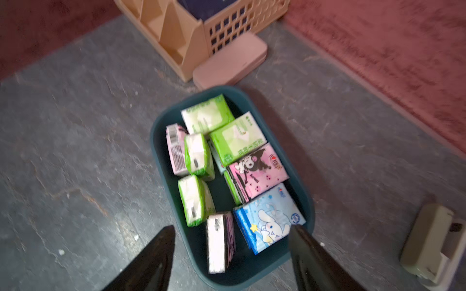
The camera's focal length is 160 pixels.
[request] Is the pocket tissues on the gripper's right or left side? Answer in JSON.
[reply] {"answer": "right"}
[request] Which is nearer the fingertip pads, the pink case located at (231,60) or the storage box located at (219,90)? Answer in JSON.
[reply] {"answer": "storage box"}
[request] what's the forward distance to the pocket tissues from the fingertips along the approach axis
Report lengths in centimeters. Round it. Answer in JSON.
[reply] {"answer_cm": 15}
